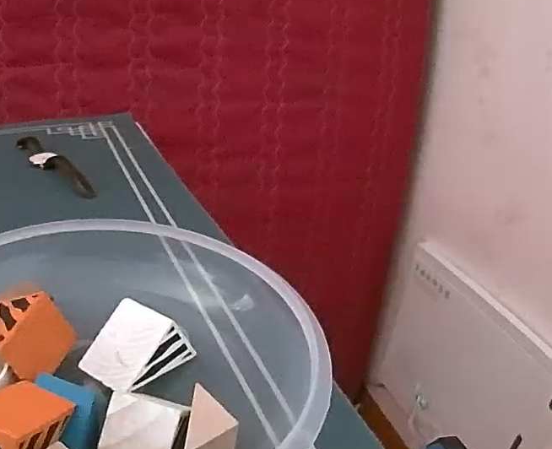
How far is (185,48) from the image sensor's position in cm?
67.5

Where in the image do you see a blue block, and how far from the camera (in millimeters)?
[85,428], 186 millimeters

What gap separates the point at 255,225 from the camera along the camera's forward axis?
2.705ft

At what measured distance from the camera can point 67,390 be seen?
19.2cm

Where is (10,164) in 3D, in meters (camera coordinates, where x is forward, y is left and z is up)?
(0.477, 0.264, 0.067)

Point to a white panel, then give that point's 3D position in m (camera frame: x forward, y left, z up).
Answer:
(486, 351), at (0.765, -0.339, -0.190)

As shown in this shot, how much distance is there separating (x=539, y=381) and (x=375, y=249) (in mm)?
397

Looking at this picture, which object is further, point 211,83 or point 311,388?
point 211,83

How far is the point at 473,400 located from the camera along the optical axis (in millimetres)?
789

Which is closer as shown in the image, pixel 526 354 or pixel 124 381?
pixel 124 381

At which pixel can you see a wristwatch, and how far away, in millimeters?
[56,165], 475 millimeters

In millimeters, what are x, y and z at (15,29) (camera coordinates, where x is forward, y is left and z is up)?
(575, 320, 259)

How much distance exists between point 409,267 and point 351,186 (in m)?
0.20

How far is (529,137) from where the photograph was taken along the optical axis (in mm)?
689

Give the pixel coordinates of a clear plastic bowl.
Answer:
(292,326)

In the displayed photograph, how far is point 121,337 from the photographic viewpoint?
0.735 feet

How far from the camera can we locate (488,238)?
0.78 metres

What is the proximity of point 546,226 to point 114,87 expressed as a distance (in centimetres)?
62.1

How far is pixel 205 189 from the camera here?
2.510 ft

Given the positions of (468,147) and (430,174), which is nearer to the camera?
(468,147)

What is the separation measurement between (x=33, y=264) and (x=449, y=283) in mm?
718
